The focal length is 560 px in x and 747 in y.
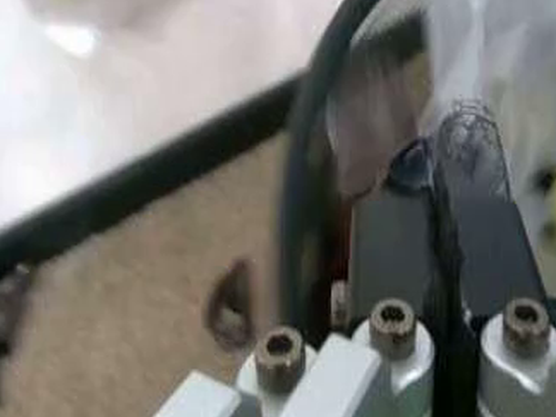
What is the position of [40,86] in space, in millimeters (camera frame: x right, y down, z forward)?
(-188, -74, 487)

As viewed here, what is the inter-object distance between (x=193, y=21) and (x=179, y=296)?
196mm

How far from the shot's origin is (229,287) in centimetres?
56.1

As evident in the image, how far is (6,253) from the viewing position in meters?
0.57

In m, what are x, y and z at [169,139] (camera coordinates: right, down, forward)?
(-0.104, -0.051, 0.577)

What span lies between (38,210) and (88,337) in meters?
0.10

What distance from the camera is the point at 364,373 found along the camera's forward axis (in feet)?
0.25

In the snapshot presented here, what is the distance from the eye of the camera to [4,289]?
1.909ft

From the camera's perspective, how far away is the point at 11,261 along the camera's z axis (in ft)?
1.89

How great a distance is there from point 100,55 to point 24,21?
0.06 metres

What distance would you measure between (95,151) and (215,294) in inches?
5.83

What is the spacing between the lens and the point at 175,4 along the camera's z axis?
49.2cm

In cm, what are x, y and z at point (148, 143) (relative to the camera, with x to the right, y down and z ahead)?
(-12.1, -4.8, 56.8)

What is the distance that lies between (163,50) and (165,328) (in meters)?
0.19

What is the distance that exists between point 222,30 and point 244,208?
14.4 cm

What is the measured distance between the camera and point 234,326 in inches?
21.38

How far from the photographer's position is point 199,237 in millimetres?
590

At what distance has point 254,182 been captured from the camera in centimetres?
61.2
